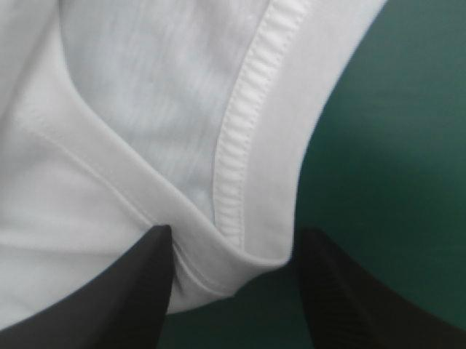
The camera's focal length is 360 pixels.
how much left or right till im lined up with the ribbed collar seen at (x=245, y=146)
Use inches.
0.1 in right
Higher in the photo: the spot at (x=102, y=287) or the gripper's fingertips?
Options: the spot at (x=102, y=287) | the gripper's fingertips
the gripper's fingertips
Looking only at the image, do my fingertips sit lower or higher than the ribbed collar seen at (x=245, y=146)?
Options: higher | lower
lower
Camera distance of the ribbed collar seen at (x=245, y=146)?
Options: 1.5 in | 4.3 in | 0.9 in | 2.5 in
4.3 in
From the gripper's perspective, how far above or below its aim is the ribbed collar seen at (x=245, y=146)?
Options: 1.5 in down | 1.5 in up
1.5 in up
